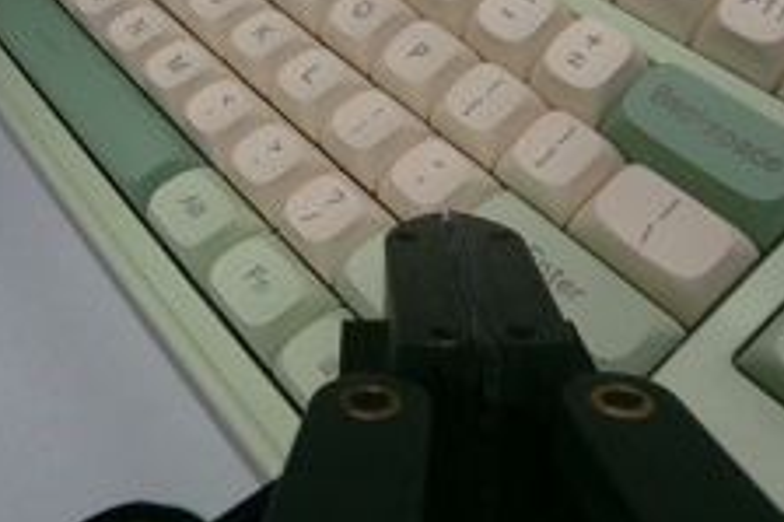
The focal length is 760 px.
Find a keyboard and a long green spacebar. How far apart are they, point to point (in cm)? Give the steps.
Keyboard: pixel (316, 26), depth ≈ 17.5 cm
Long green spacebar: pixel (141, 152), depth ≈ 16.4 cm
Offset in the image plane ≈ 4.7 cm
Depth offset = 17.5 - 16.4 = 1.1 cm
Straight-line distance = √(offset in the image plane² + depth offset²) = √(4.7² + 1.1²) = 4.8 cm
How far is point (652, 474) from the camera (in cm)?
6.0
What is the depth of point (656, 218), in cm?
12.8
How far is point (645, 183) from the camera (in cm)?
13.1
